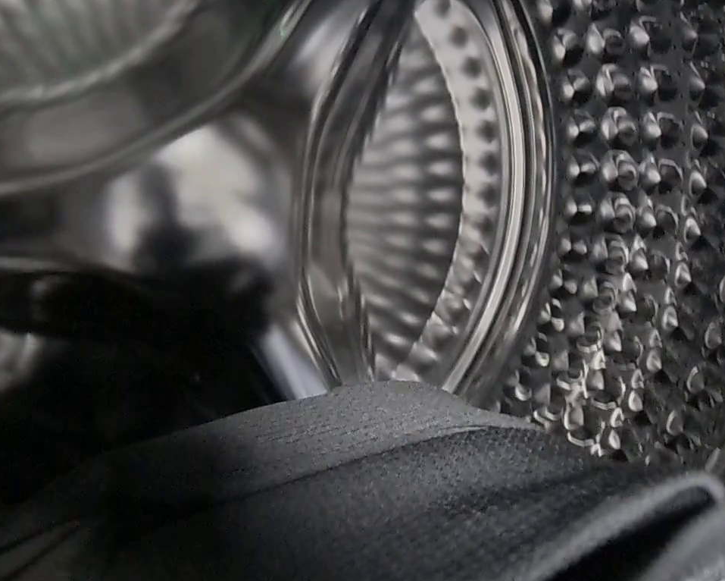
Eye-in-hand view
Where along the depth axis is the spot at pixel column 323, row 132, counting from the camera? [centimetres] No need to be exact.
About 17 cm.

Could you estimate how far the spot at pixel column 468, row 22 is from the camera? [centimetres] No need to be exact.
Its depth is about 24 cm.

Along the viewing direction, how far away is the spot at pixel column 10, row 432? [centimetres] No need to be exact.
Estimated at 17 cm.

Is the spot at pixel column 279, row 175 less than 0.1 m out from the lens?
no

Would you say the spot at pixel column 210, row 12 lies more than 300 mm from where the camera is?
no

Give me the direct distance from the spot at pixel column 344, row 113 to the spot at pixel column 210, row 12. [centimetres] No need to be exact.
It comes to 8 cm.

